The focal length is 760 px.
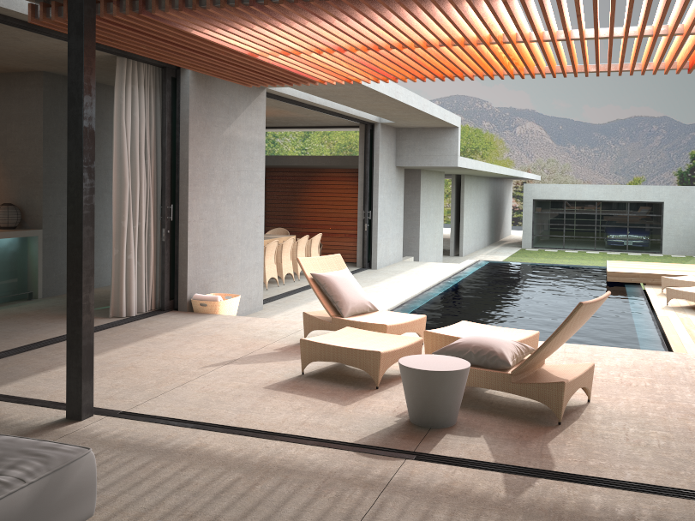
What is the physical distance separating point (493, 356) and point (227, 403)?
74.9 inches

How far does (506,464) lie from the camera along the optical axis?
4378 mm

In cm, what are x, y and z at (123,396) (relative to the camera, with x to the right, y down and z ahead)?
(-162, 98, 552)

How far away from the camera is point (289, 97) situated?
39.6 feet

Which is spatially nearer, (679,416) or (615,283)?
(679,416)

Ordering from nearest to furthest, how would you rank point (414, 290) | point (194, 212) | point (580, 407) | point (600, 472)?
1. point (600, 472)
2. point (580, 407)
3. point (194, 212)
4. point (414, 290)

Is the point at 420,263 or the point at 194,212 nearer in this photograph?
the point at 194,212

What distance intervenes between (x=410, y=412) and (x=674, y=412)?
192 cm

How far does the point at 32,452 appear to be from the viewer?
10.3 feet

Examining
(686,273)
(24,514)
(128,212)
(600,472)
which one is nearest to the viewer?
(24,514)

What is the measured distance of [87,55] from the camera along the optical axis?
15.3 ft

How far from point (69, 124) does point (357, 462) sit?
8.92 feet

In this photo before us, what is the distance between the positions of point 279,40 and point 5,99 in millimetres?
5212

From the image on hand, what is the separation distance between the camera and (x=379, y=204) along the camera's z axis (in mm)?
16907

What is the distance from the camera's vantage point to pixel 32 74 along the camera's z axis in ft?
31.5

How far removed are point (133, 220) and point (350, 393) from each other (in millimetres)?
4103

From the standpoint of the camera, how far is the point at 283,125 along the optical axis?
17867 mm

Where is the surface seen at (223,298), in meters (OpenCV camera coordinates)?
(-1.59, 0.48, 9.70)

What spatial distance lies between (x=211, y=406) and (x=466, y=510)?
7.30 feet

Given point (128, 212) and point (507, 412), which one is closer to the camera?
point (507, 412)

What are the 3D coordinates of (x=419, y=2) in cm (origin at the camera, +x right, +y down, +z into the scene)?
(48, -172, 496)

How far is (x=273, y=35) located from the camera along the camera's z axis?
624 centimetres

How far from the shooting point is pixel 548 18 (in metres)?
5.42
